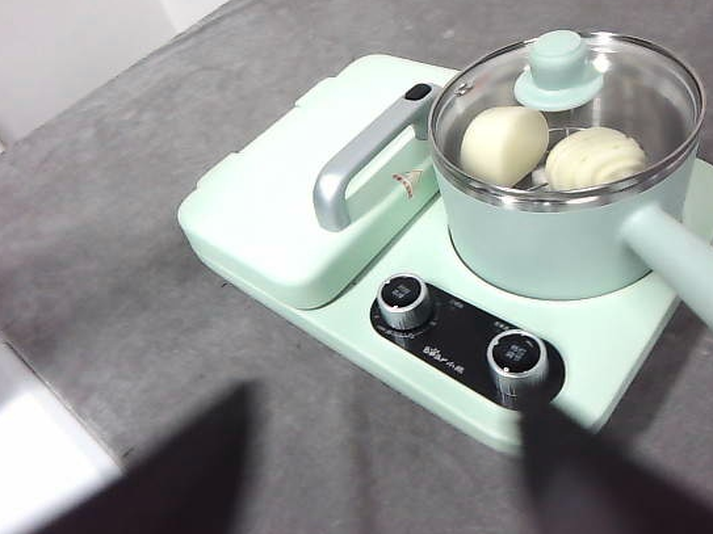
**Between point [604, 55] and the small steamer located at [567, 235], which is at greater depth? Reply in plain English.**
Probably point [604, 55].

**Between point [92, 148] and the smooth bun located at [500, 143], which is at greater depth? Reply in plain English.**
Probably point [92, 148].

**How far into the scene is the ridged bun located at [595, 158], counting from the camera (inches)? Reply in plain English.**
Around 13.7 inches.

**How far is point [477, 512] from me, looking through this camera (inches)? Reply in plain English.**
Roughly 13.8 inches from the viewpoint.

**Distance of point [608, 382] from the lens (inches)? Reply in plain English.**
About 12.8 inches from the camera.

**Which sits closer to the camera, point [331, 390] or point [521, 496], in this frame? Reply in plain English.**
Point [521, 496] is in front.

**In the actual world, point [608, 382] is how far from the small steamer located at [567, 235] (inches)? Reply in plain English.**
It's about 3.3 inches.

